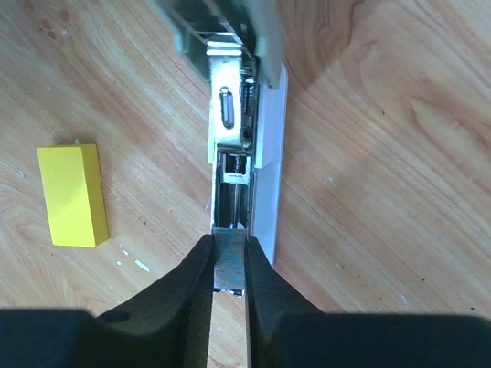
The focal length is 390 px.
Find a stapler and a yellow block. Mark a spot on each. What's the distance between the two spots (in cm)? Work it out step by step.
Stapler: pixel (216, 8), depth: about 10.0 cm
Yellow block: pixel (68, 161), depth: about 18.4 cm
Difference in the image plane: about 8.3 cm
Depth difference = 18.4 - 10.0 = 8.4 cm
Distance = sqrt(difference in the image plane^2 + depth difference^2) = sqrt(8.3^2 + 8.4^2) = 11.8 cm
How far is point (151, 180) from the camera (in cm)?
19.1
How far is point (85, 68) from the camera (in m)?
0.184
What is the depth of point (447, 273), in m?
0.170
